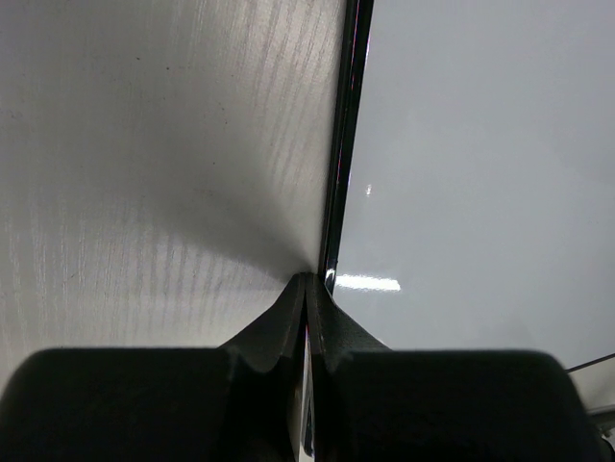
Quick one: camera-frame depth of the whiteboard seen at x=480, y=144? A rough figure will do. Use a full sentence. Seen from the camera, the whiteboard seen at x=480, y=144 lies at a depth of 5 in.
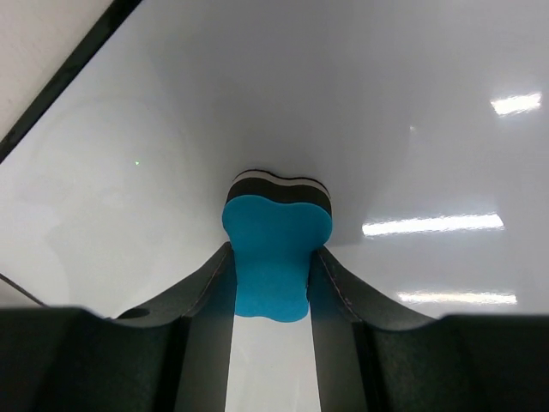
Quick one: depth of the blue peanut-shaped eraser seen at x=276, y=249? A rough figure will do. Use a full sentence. Seen from the camera, the blue peanut-shaped eraser seen at x=276, y=249 lies at a depth of 5 in.
